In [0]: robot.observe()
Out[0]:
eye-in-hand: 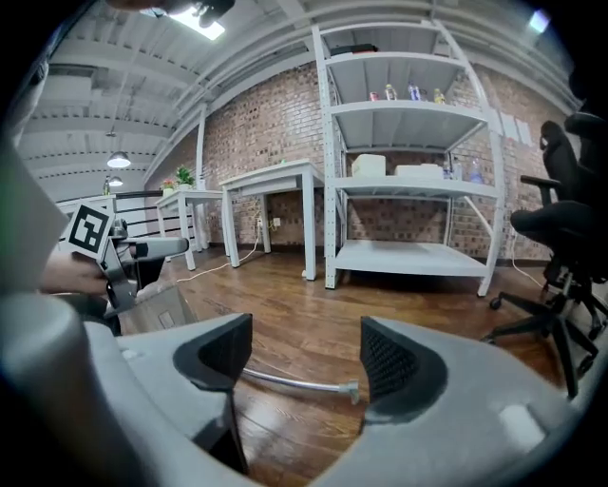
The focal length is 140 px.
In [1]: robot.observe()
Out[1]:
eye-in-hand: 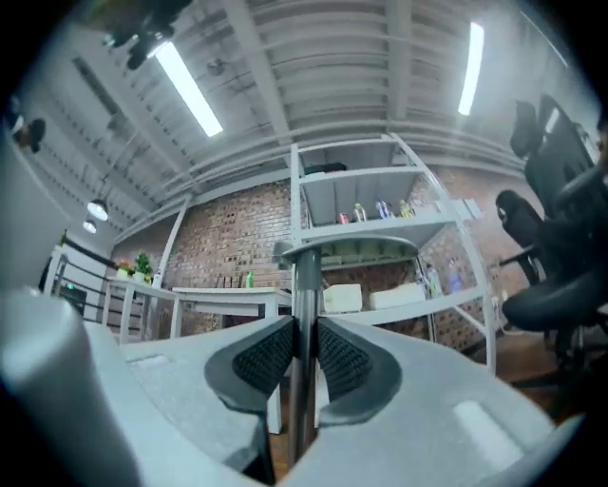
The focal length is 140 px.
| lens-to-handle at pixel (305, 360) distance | 0.094 metres. |
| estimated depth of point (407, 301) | 0.571 metres. |
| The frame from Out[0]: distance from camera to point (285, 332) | 0.501 metres. |
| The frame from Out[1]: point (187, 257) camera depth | 1.650 metres. |
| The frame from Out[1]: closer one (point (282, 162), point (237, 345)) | Point (237, 345). |
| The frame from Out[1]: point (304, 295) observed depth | 0.108 metres. |
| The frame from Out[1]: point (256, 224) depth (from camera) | 1.662 metres. |
